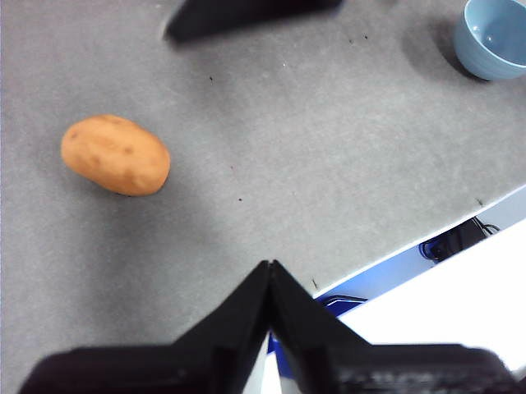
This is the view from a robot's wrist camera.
Input: Distance, please: fingertips to the potato seen at [116, 155]. Round it.
Output: about 23cm
